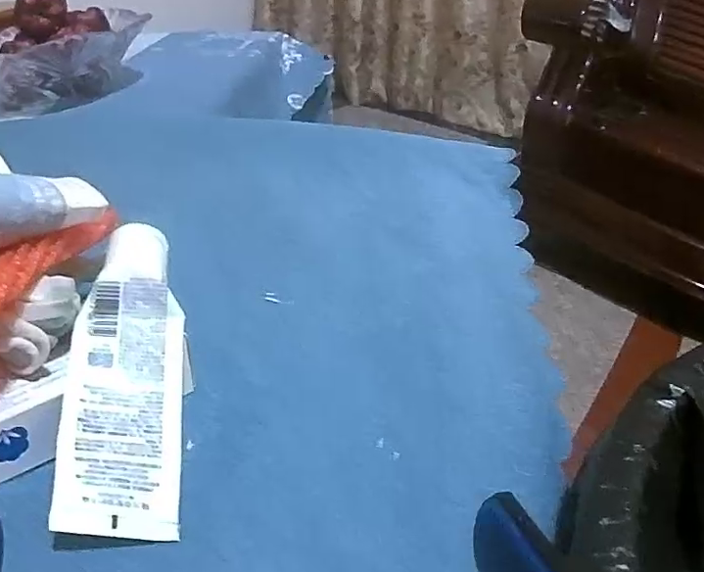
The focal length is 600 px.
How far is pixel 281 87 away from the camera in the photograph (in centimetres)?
95.0

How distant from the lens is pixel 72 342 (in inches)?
8.62

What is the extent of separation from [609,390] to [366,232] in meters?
0.819

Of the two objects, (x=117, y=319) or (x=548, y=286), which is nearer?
(x=117, y=319)

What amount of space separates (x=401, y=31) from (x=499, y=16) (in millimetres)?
402

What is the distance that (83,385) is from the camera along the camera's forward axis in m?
0.209

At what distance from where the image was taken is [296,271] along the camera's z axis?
340 mm

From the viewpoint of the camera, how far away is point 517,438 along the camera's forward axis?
24.7cm

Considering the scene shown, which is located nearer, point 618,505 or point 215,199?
point 618,505

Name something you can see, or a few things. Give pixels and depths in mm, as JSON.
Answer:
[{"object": "long white tube", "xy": [126, 407], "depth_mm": 211}, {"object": "fruit bowl", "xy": [48, 60], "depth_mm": 581}, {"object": "blue table", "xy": [337, 270], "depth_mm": 345}]

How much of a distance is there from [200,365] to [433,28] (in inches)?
84.14

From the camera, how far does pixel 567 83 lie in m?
1.219

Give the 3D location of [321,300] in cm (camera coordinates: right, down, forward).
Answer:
(-1.6, 0.8, 31.9)

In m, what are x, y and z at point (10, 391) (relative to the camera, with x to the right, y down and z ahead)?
(-0.129, 0.039, 0.200)

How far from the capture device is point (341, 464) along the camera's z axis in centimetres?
22.7

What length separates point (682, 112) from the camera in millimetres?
1467

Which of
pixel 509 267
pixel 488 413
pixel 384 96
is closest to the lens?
pixel 488 413

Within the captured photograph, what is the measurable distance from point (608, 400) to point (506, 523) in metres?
1.014
